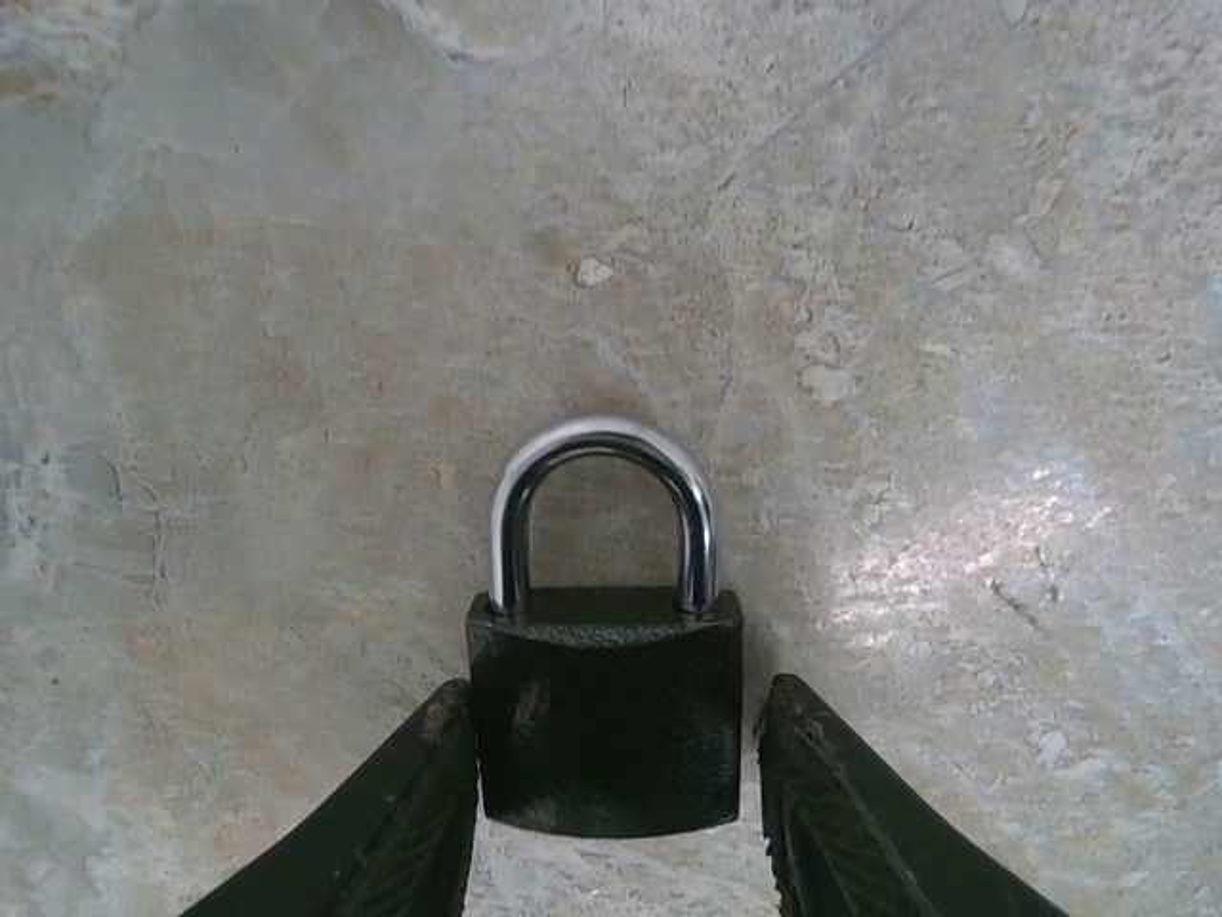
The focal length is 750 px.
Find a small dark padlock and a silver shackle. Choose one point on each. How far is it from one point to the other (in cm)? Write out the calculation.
Small dark padlock: pixel (604, 688), depth: about 8.4 cm
Silver shackle: pixel (617, 438), depth: about 8.3 cm
Offset across the image: about 2.8 cm
Depth offset = 8.4 - 8.3 = 0.1 cm
Straight-line distance = sqrt(offset across the image^2 + depth offset^2) = sqrt(2.8^2 + 0.1^2) = 2.8 cm
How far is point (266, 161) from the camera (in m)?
0.081
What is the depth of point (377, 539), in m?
0.093
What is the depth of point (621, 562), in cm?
9.3
